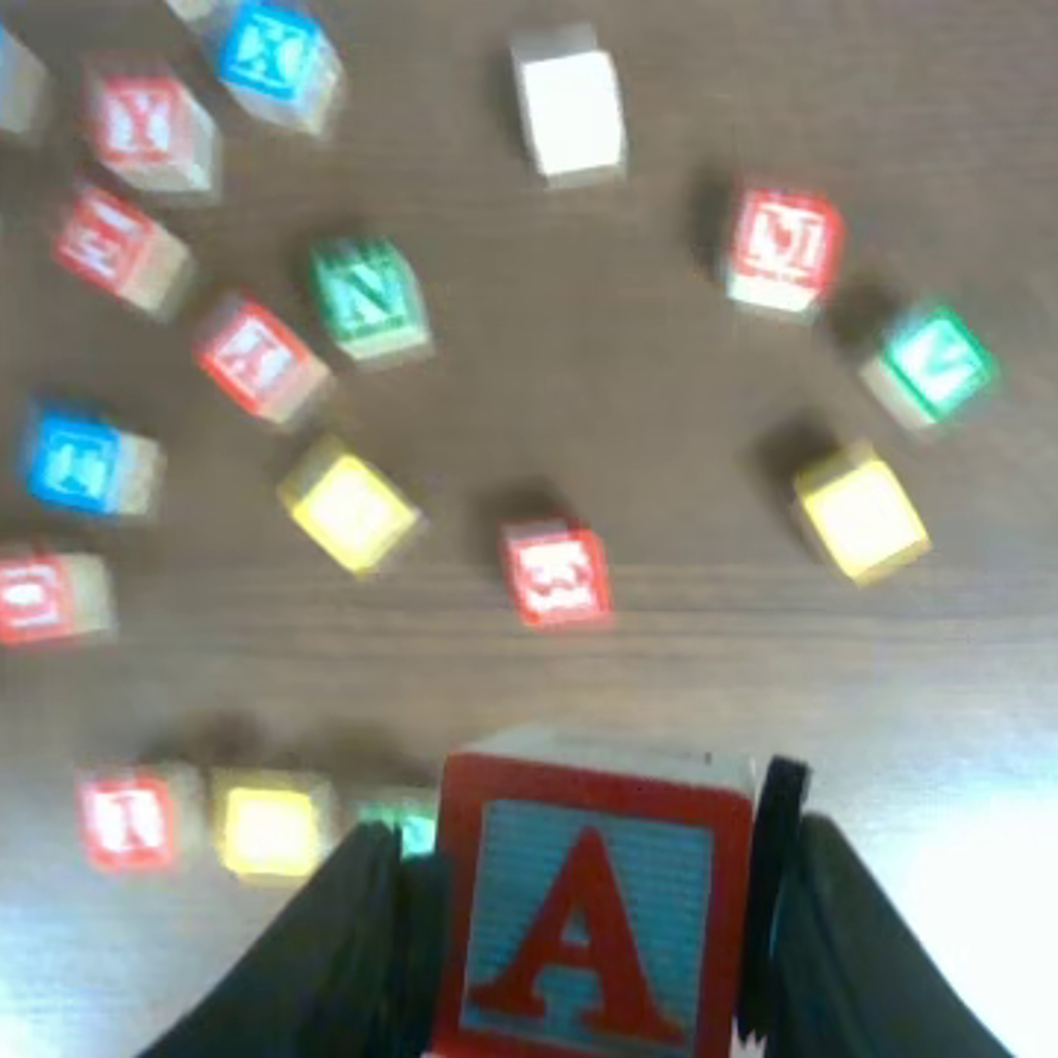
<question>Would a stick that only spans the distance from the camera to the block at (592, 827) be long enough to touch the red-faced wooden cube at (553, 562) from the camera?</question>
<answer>no</answer>
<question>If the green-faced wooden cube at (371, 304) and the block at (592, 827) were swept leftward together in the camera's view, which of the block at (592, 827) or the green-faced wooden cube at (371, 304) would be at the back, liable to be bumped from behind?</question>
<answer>the block</answer>
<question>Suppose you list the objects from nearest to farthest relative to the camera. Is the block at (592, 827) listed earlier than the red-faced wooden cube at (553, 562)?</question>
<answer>yes</answer>
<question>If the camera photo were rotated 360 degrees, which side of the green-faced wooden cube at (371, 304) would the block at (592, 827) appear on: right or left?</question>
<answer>right</answer>
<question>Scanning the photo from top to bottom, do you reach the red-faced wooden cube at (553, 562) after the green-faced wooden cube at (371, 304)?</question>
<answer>yes</answer>
